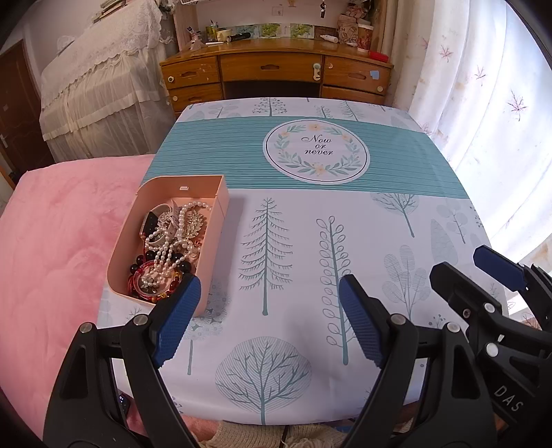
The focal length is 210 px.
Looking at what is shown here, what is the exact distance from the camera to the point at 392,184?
330 millimetres

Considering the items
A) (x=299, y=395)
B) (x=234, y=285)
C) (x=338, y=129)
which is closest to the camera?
(x=299, y=395)

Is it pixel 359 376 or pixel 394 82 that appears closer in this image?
pixel 359 376

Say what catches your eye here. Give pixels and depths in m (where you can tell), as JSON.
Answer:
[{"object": "pink blanket", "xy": [52, 241]}, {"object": "open peach-pink jewelry box", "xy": [221, 196], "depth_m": 0.274}]

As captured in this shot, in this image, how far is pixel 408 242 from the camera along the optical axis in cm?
26.4

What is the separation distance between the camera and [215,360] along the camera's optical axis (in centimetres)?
18.8

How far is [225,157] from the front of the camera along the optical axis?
0.376 metres

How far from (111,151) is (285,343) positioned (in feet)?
5.560

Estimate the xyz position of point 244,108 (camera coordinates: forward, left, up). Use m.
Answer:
(0.494, 0.068, 0.281)

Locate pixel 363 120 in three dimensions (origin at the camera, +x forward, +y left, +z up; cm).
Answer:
(45.7, -23.4, 24.1)

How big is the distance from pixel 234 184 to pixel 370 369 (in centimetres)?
32.5

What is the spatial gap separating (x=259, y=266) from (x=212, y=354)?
0.404ft

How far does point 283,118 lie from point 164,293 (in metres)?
0.426

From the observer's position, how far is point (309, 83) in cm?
90.2

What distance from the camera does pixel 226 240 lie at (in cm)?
27.6

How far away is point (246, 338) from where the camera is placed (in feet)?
0.669

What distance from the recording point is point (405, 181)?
0.336 metres

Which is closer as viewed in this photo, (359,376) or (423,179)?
(359,376)
